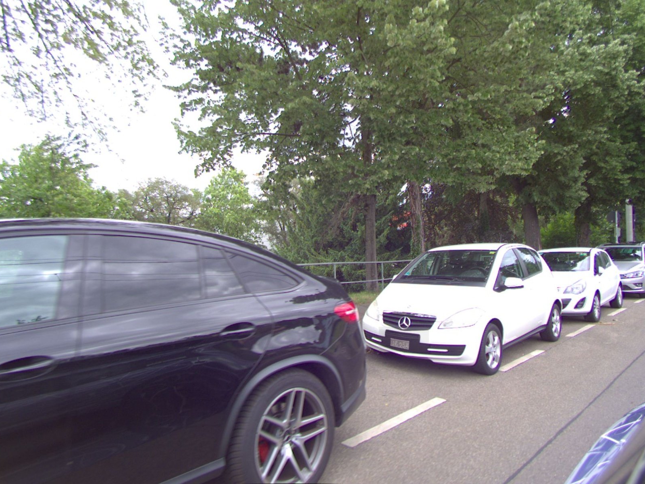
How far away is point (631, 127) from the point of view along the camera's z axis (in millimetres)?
21194

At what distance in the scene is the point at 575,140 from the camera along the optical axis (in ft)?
55.3

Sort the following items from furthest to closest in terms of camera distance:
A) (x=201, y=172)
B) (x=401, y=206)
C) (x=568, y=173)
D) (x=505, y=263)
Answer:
(x=401, y=206) → (x=568, y=173) → (x=201, y=172) → (x=505, y=263)

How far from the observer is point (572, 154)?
19589 millimetres

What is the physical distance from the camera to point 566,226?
3108 cm

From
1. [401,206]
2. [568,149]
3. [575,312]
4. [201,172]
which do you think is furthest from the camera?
[401,206]

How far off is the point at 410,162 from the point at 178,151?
6485 mm

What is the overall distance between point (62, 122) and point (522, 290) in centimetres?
699

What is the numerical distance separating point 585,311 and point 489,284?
440cm

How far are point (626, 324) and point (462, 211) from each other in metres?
21.9

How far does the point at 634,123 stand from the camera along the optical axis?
20.9 meters

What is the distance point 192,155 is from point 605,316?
11115 mm

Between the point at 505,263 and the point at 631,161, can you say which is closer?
the point at 505,263

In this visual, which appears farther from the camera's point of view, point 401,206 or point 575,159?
point 401,206

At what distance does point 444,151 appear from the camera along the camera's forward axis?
363 inches

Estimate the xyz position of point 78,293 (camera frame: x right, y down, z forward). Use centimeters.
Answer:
(-194, 39, 305)

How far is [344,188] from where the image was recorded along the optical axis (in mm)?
7959

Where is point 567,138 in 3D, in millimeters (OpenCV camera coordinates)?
(10049, -4110, 17284)

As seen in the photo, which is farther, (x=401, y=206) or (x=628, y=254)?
(x=401, y=206)

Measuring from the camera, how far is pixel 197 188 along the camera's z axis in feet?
154

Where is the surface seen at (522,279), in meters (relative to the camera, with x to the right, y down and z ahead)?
(2.61, 0.47, 5.49)

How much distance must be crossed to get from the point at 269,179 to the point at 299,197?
3.09 metres

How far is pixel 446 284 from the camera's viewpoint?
5508mm
